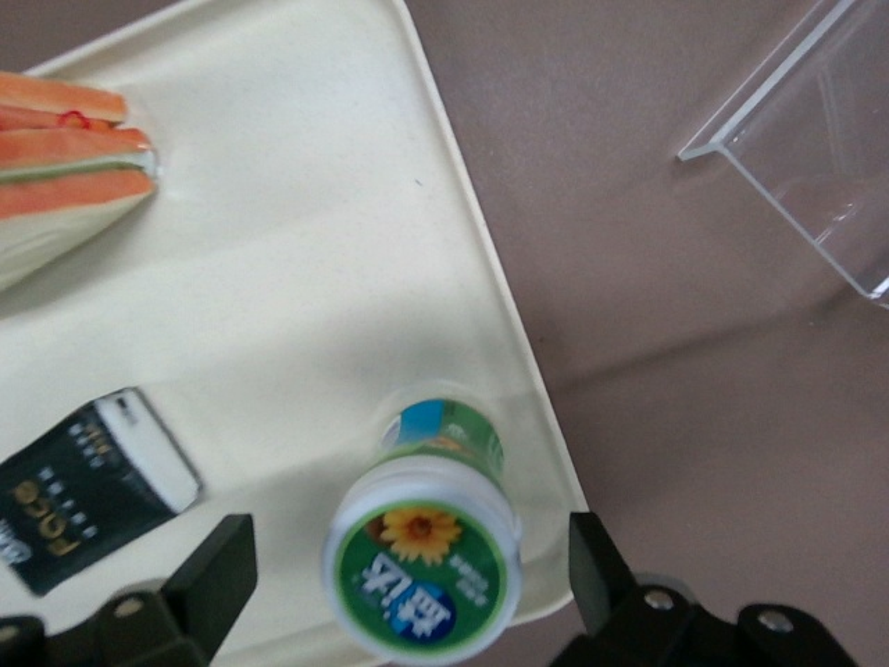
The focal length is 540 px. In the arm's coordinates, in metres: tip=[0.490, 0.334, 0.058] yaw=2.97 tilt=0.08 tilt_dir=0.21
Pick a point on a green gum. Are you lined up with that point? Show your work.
Green gum: pixel (424, 556)
Going straight down, the gripper lands at: (417, 518)
Gap right in the picture ≈ 0.003 m
Gap up in the picture ≈ -0.002 m
Picture right, in the arm's axes = (cos(yaw), sin(yaw)) = (cos(2.97), sin(2.97)) = (-0.985, 0.171)
Picture up, in the arm's axes = (-sin(yaw), cos(yaw)) = (-0.171, -0.985)
Move = gap right * picture right + gap up * picture up = 0.003 * (-0.985, 0.171) + (-0.002) * (-0.171, -0.985) = (-0.003, 0.002) m
New position = tip + move = (0.490, 0.334) + (-0.003, 0.002) = (0.487, 0.336) m
Distance to move = sqrt((-0.003)^2 + 0.002^2) = 0.004 m
Lined up (within 0.02 m)? 0.004 < 0.02, so yes
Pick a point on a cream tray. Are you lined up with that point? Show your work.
Cream tray: pixel (278, 278)
Going straight down, the gripper lands at: (417, 518)
Gap right in the picture ≈ -0.062 m
Gap up in the picture ≈ 0.067 m
Picture right, in the arm's axes = (cos(yaw), sin(yaw)) = (cos(2.97), sin(2.97)) = (-0.985, 0.171)
Picture up, in the arm's axes = (-sin(yaw), cos(yaw)) = (-0.171, -0.985)
Move = gap right * picture right + gap up * picture up = -0.062 * (-0.985, 0.171) + 0.067 * (-0.171, -0.985) = (0.050, -0.077) m
New position = tip + move = (0.490, 0.334) + (0.050, -0.077) = (0.540, 0.257) m
Distance to move = sqrt(0.050^2 + (-0.077)^2) = 0.092 m
Lined up (within 0.02 m)? 0.092 >= 0.02, so no
